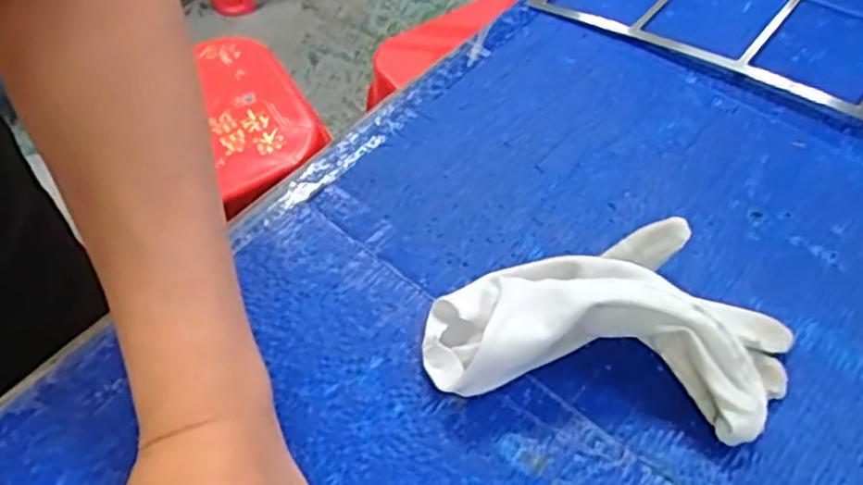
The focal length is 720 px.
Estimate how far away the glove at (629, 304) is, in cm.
31.1
